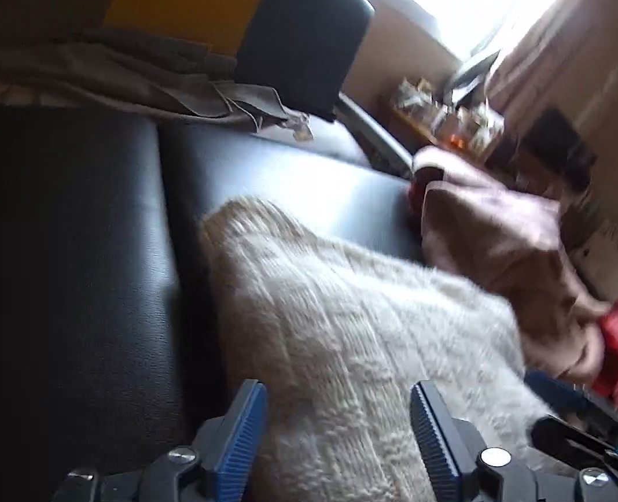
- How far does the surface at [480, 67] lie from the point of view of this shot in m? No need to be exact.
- About 1.49 m from the camera.
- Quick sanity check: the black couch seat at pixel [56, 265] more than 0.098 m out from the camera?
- yes
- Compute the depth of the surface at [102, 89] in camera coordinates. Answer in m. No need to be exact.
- 0.58 m or so.
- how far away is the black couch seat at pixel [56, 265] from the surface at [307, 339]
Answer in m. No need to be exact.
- I'd say 0.20 m.
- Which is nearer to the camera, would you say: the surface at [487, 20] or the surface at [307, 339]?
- I'd say the surface at [307, 339].
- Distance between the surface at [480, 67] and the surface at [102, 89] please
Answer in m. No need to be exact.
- About 1.68 m.
